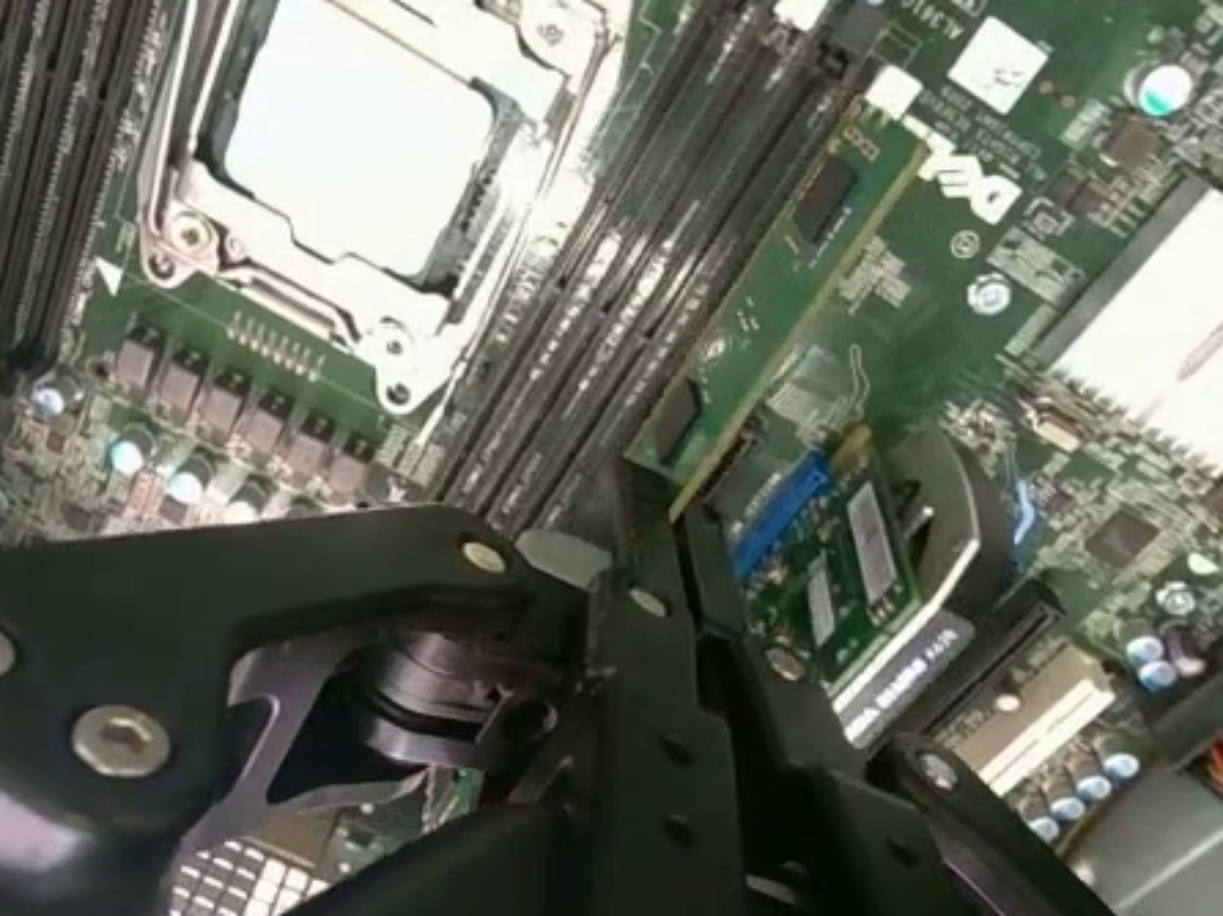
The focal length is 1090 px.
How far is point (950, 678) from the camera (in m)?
0.262
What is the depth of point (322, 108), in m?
0.202
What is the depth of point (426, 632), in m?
0.113
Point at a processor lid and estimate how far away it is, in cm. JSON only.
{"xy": [357, 130], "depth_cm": 20.3}
